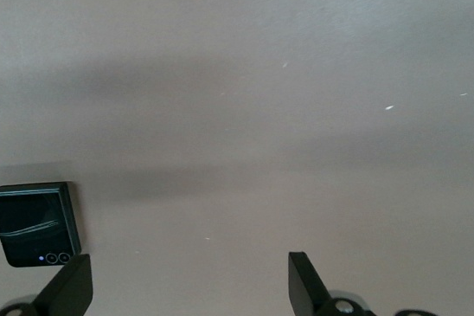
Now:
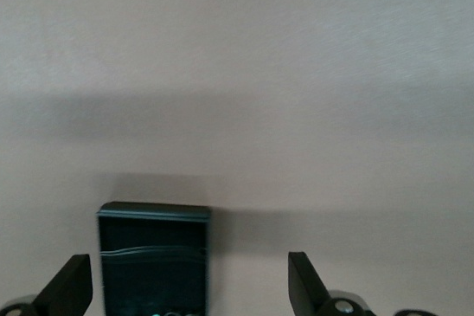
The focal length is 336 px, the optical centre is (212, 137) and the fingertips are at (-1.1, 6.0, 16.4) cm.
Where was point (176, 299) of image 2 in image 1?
[52, 244]
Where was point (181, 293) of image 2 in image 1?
[53, 240]
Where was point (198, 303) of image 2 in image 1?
[66, 245]
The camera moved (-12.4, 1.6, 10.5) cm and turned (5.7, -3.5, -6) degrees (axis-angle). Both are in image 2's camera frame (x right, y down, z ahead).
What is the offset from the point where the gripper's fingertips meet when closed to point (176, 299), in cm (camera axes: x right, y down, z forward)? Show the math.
In image 1: (52, 244)
Lens distortion: small
Without the rotation = (52, 244) rotated by (-5.7, 3.5, 6) degrees = (59, 262)
Disparity in x = 59 - 176 = -117 px
Pixels from centre = 59 - 212 = -153 px
Depth = (focal length · move right - pixels from centre · move ahead) / disparity = (336 · (-12.4) - (-153) · 10.5) / (-117) = (-4166.4 - (-1606.5)) / (-117) = -2559.9 / (-117) = 21.9 cm
Right of the camera = (x - centre x) · depth / focal length = (176 - 212) · 21.9 / 336 = -2.3 cm
Down from the camera = (y - centre y) · depth / focal length = (299 - 137) · 21.9 / 336 = 10.6 cm
From the fingertips = (right, down, depth) - fingertips = (-2.3, 10.6, 21.9) - (-1.1, 6.0, 16.4) = (-1.2, 4.6, 5.5) cm
Would closing now pinch that exact spot? no
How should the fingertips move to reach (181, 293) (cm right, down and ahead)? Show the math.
In image 1: (53, 240)
Lens distortion: small
Without the rotation = (53, 240) rotated by (-5.7, 3.5, 6) degrees = (61, 258)
Disparity in x = 61 - 181 = -120 px
Pixels from centre = 61 - 212 = -151 px
Depth = (focal length · move right - pixels from centre · move ahead) / disparity = (336 · (-12.4) - (-151) · 10.5) / (-120) = (-4166.4 - (-1585.5)) / (-120) = -2580.9 / (-120) = 21.5 cm
Right of the camera = (x - centre x) · depth / focal length = (181 - 212) · 21.5 / 336 = -2.0 cm
Down from the camera = (y - centre y) · depth / focal length = (293 - 137) · 21.5 / 336 = 10.0 cm
From the fingertips = (right, down, depth) - fingertips = (-2.0, 10.0, 21.5) - (-1.1, 6.0, 16.4) = (-0.9, 4.0, 5.1) cm
Would closing now pinch that exact spot? no
